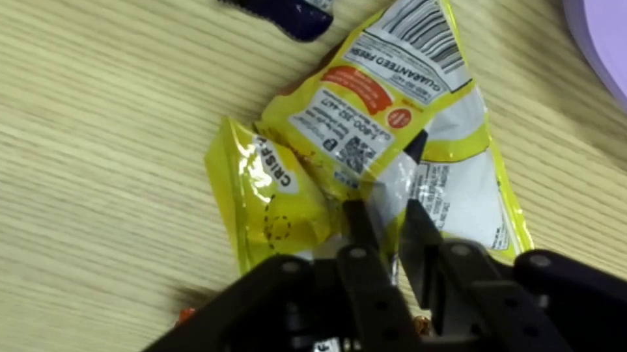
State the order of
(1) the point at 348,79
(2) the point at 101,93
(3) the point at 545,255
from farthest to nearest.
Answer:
(2) the point at 101,93 > (1) the point at 348,79 > (3) the point at 545,255

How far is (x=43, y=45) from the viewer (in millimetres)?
178

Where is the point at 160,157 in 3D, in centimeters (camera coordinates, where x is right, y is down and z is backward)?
(-6.5, -0.8, -20.0)

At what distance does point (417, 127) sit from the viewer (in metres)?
0.164

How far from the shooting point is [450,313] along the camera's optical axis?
4.99 inches

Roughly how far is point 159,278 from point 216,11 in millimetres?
121

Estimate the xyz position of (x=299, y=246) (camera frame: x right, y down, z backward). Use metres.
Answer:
(-0.005, 0.024, -0.160)

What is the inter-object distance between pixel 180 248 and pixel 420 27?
0.138m

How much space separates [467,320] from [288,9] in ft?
0.421

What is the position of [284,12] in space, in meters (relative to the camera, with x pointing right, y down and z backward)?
(-0.011, -0.062, -0.183)

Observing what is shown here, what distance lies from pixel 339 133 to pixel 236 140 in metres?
0.035

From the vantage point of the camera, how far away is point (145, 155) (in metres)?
0.199

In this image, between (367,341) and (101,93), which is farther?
(101,93)

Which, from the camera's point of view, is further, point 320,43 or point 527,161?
point 527,161

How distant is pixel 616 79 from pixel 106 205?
0.735 feet

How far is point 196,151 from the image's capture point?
0.203m

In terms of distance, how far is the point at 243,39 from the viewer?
193mm

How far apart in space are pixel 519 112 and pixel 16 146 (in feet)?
0.725

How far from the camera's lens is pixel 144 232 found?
210 millimetres

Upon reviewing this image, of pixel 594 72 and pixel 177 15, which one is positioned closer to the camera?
pixel 177 15

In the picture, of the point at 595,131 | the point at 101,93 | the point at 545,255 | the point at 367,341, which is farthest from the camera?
the point at 595,131

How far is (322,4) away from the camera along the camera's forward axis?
0.602 feet

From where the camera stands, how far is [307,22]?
18.5 cm
